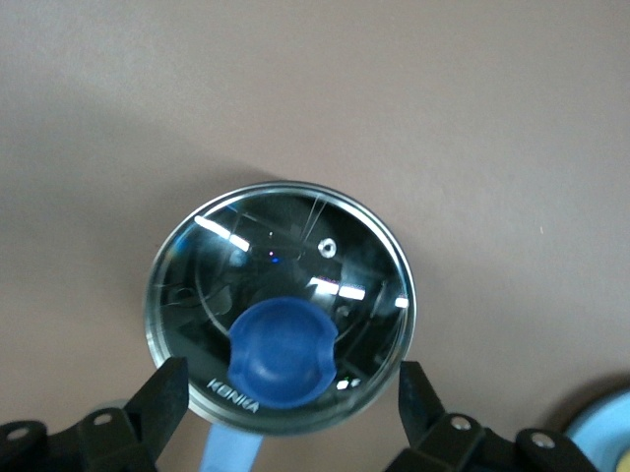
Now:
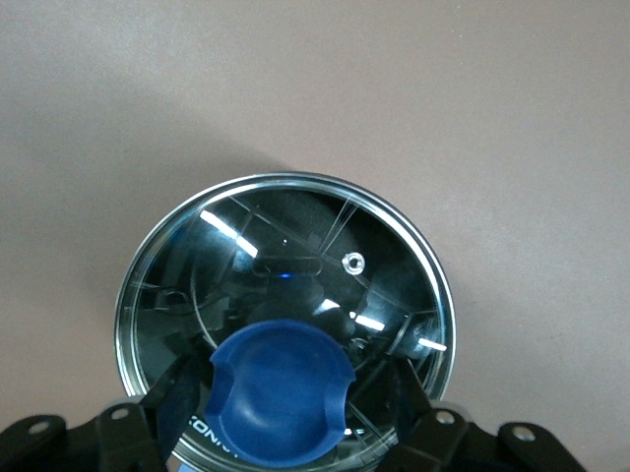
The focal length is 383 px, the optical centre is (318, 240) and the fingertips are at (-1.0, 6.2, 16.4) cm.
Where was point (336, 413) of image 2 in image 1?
[327, 362]
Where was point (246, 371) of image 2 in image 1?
[256, 340]
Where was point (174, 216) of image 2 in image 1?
[179, 230]
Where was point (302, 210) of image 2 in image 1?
[282, 207]
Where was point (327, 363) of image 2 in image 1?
[316, 326]
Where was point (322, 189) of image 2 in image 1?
[295, 192]
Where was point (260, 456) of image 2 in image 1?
[275, 400]
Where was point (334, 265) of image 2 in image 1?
[314, 249]
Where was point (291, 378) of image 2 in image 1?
[290, 341]
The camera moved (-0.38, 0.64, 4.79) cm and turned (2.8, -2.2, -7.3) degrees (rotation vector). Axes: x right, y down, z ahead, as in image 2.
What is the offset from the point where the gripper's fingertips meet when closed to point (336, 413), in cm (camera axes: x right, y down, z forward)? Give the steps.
In image 1: (327, 362)
Lens distortion: small
Without the rotation = (327, 362) rotated by (-2.8, 2.2, 7.3) degrees = (325, 384)
Shift in y = 384 - 413 = -29 px
Pixels from centre = 384 - 240 = 144 px
Depth = (focal length * move down - pixels from centre * move ahead) / shift = (383 * 0.64 - 144 * 4.79) / (-29) = (245.12 - 689.76) / (-29) = -444.64 / (-29) = 15.3 cm
Right of the camera = (x - centre x) * depth / focal length = (336 - 318) * 15.3 / 383 = 0.7 cm
Down from the camera = (y - centre y) * depth / focal length = (413 - 240) * 15.3 / 383 = 6.9 cm
Offset = (right, down, depth) - fingertips = (0.7, 6.9, 15.3) - (-1.0, 6.2, 16.4) = (1.7, 0.7, -1.1) cm
Would the fingertips close on that exact spot? yes
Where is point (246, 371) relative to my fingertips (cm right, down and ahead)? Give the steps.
In image 1: (256, 340)
Lens distortion: small
Without the rotation = (256, 340) rotated by (-2.8, 2.2, 7.3) degrees = (257, 352)
Shift in y = 352 - 371 = -19 px
Pixels from centre = 352 - 240 = 112 px
Depth = (focal length * move down - pixels from centre * move ahead) / shift = (383 * 0.64 - 112 * 4.79) / (-19) = (245.12 - 536.48) / (-19) = -291.36 / (-19) = 15.3 cm
Right of the camera = (x - centre x) * depth / focal length = (246 - 318) * 15.3 / 383 = -2.9 cm
Down from the camera = (y - centre y) * depth / focal length = (371 - 240) * 15.3 / 383 = 5.2 cm
Offset = (right, down, depth) - fingertips = (-2.9, 5.2, 15.3) - (-1.0, 6.2, 16.4) = (-1.9, -1.0, -1.1) cm
Would the fingertips close on that exact spot? maybe
